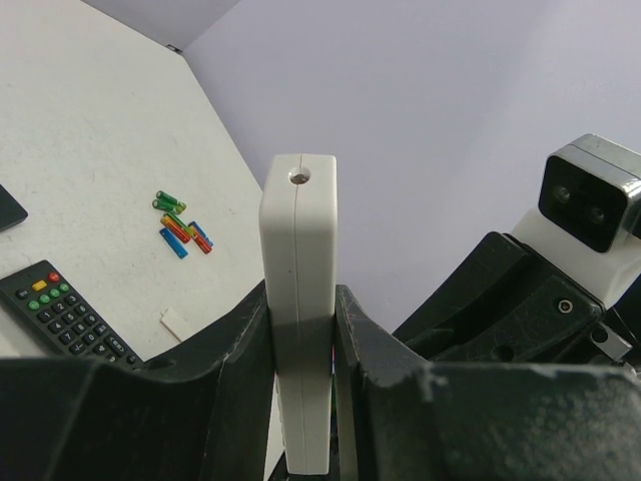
Let me know the depth of point (81, 398). In centimeters, please. Round it.
Answer: approx. 3 cm
What's the distance to point (621, 201) from the camera position, in centimeters? Round it.
Answer: approx. 16 cm
Judge whether point (563, 27) lies more than 170 cm away from the camera. Reply YES or NO.
Answer: NO
Point (175, 92) — depth, in centimeters? Round it.
Answer: approx. 73 cm
Estimate the camera's range to point (199, 144). In centimeters, please. Round it.
Answer: approx. 70 cm
Find the distance between point (128, 326) and the camera. In centimeters, please. Round it.
Answer: approx. 36 cm
distance camera point (256, 179)
In centimeters, please. Round it.
Answer: approx. 89 cm
